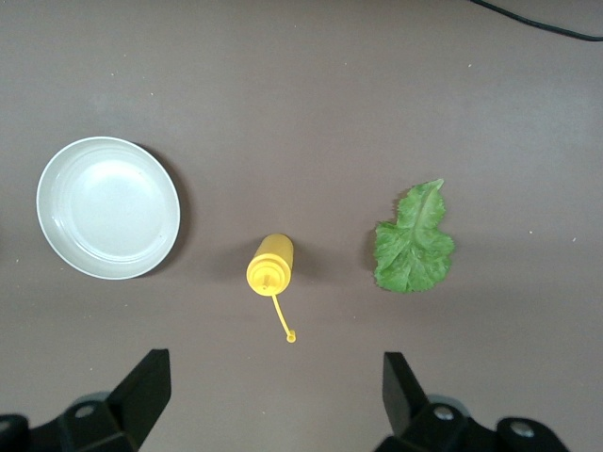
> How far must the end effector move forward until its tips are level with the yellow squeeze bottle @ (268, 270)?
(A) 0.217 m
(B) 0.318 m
(A)
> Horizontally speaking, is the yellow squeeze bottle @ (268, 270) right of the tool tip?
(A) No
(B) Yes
(A)
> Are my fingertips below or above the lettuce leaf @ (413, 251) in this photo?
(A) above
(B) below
(B)
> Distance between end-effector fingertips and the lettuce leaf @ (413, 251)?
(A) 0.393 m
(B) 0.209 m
(A)
